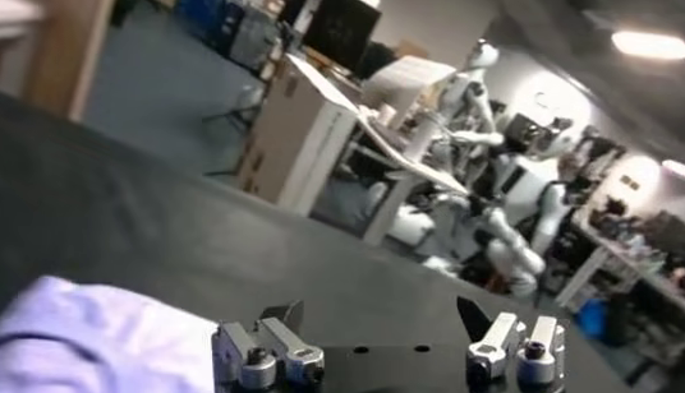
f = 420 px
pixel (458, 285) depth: 0.71 m
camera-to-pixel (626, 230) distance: 3.94 m
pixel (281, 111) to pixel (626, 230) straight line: 3.91 m
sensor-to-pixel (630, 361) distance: 3.45 m
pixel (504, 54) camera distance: 5.95 m
